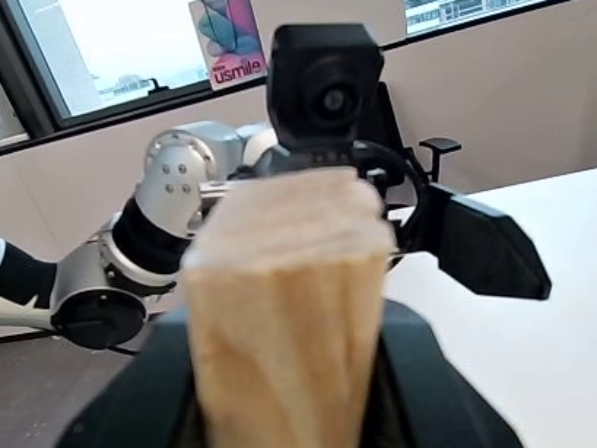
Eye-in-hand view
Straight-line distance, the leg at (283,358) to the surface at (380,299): 1.5 centimetres.
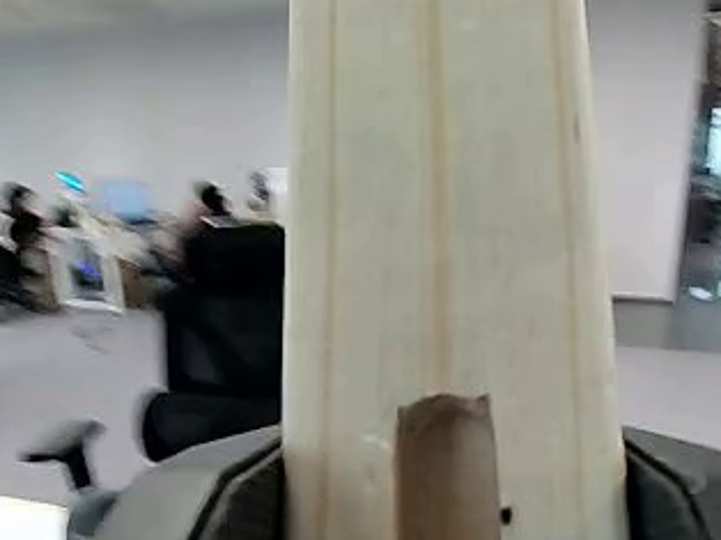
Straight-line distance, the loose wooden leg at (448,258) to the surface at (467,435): 2.2 centimetres.
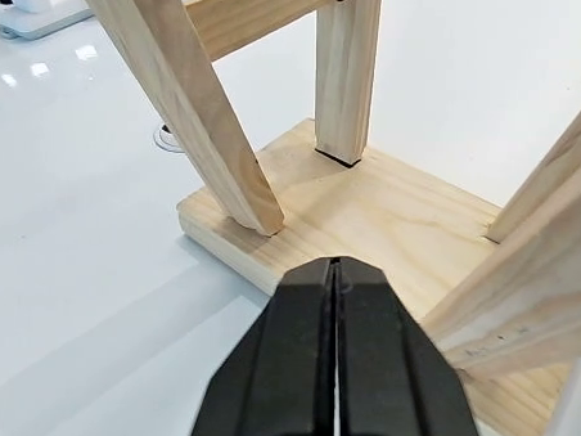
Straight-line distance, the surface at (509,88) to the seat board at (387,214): 25.6 centimetres.
